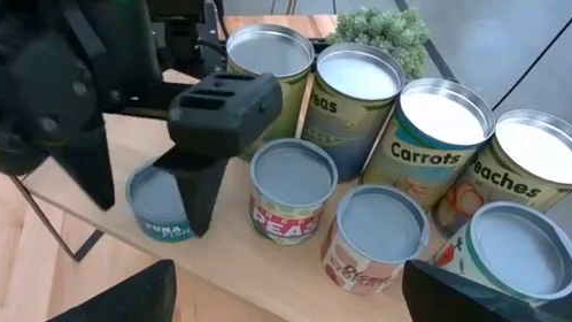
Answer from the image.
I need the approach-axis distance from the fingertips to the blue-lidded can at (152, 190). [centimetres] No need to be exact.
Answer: 17cm.
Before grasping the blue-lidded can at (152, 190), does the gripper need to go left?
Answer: Yes.
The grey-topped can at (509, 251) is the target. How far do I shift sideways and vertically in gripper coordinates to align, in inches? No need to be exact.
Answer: Right by 6in, then down by 2in.
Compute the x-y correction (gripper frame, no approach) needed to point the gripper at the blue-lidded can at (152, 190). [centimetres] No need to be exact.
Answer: Left by 9cm, then down by 3cm.
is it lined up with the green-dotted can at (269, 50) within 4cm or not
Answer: No.
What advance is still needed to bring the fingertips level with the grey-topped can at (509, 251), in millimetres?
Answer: 107mm.
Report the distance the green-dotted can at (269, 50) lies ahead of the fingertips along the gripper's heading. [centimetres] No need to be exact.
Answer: 21cm.
